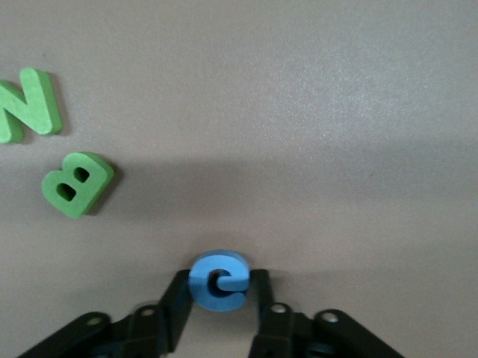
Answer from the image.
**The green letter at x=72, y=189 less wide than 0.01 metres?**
No.

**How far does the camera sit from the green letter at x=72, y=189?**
Around 14.8 centimetres.

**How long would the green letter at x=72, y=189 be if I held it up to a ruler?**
It comes to about 3.2 centimetres.

